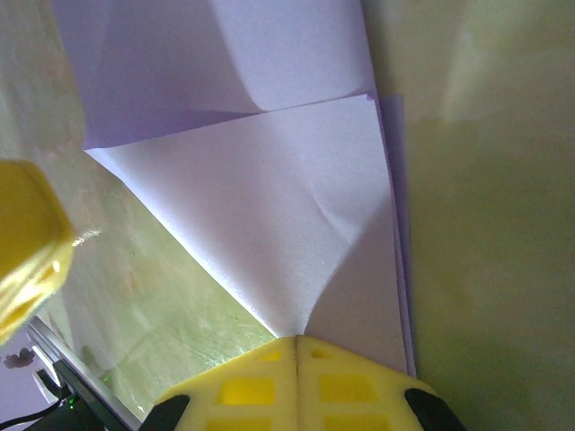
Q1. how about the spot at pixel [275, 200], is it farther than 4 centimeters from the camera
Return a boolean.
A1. true

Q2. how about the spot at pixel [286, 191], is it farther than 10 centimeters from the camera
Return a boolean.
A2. false

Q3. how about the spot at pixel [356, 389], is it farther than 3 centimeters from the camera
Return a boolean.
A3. true

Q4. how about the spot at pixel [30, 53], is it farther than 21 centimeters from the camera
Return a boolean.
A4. false

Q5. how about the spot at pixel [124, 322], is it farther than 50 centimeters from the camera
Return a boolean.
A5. false

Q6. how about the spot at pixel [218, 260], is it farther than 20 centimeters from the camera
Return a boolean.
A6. false

